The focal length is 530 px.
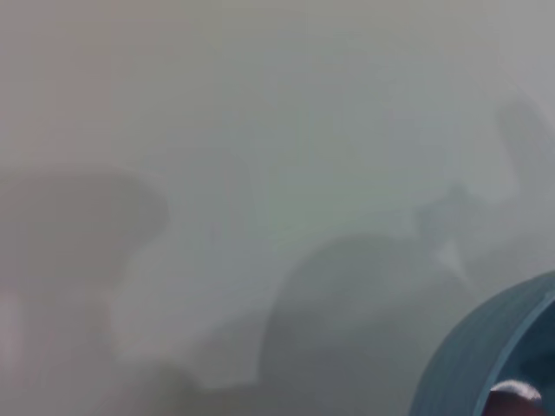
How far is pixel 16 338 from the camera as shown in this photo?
0.196m

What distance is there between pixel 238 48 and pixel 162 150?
8.1 cm

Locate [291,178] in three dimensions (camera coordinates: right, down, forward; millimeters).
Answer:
(10, -17, 271)

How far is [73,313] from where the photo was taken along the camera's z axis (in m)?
0.207

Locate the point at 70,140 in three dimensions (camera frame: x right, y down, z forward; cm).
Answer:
(-8.8, -3.1, 23.3)

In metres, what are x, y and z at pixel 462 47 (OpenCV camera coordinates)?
(0.131, -0.113, 0.368)

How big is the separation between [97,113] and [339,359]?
158 millimetres

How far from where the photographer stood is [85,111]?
0.242 meters

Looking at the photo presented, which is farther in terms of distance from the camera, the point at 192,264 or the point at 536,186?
the point at 536,186

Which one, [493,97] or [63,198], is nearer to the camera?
[63,198]

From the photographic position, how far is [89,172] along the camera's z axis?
23.1 cm

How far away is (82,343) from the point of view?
20.4 cm

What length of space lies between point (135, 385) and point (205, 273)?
54 millimetres

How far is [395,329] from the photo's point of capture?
26.0cm

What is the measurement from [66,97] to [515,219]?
260mm

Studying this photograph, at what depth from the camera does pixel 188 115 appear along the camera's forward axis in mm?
261

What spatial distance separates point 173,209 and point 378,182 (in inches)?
4.62

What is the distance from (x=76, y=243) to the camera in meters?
0.217

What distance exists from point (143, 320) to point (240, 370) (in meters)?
0.046

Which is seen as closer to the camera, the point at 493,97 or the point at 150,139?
the point at 150,139

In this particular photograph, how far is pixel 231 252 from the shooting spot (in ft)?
0.793
